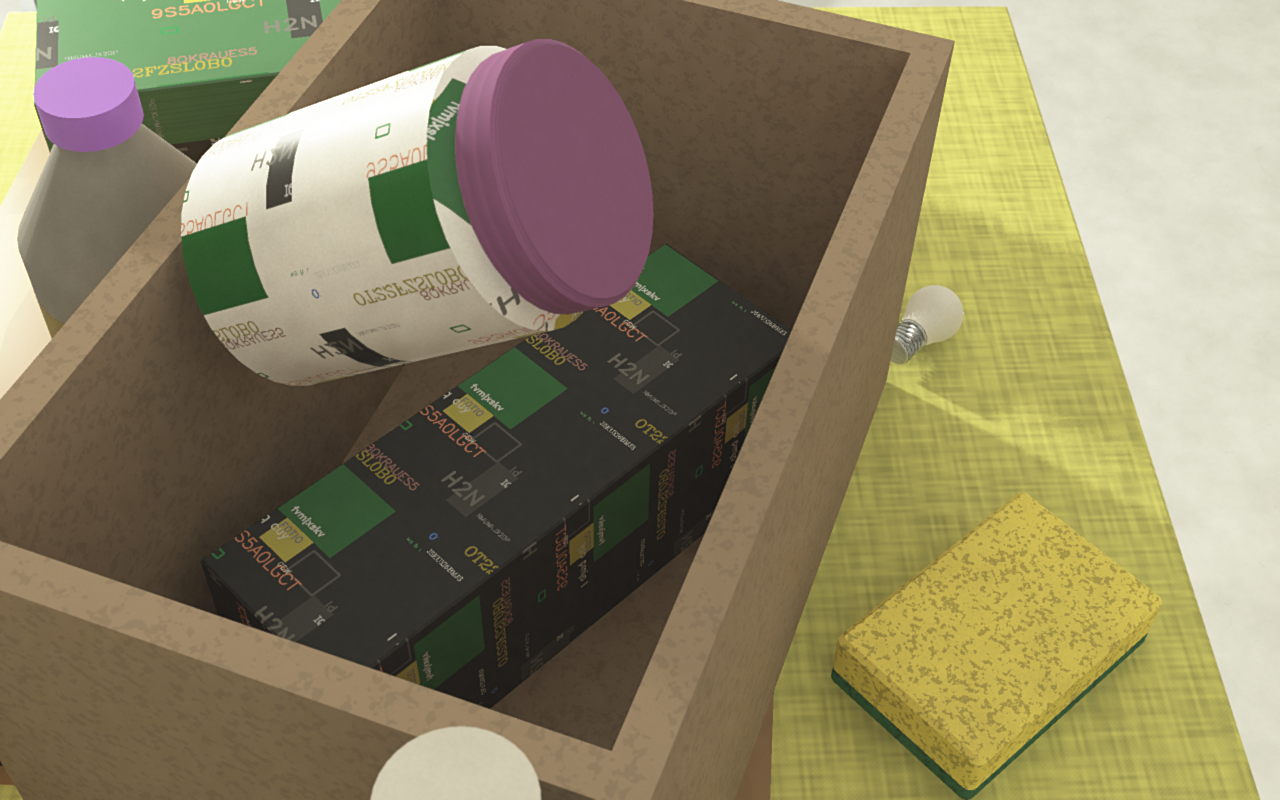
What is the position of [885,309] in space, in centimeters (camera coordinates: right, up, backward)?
(8.7, 3.2, -56.1)

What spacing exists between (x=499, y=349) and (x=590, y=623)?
14.3 centimetres

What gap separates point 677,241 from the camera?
62.6 cm

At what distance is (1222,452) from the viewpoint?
5.034 ft

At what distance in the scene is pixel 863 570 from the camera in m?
0.595

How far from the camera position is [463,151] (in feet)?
1.307

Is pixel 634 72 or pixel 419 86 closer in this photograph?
pixel 419 86

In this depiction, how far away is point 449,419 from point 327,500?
0.166 ft

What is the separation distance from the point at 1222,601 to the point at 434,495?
1.088 metres

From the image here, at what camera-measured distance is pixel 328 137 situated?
16.74 inches

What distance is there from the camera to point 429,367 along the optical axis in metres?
0.654

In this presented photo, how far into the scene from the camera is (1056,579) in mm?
562

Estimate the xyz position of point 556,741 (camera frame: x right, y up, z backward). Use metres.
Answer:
(-0.019, -0.076, -0.355)

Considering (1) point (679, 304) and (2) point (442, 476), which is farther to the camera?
(1) point (679, 304)

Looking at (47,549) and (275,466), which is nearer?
(47,549)

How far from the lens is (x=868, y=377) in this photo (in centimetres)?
57.2

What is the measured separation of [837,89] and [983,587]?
181 millimetres
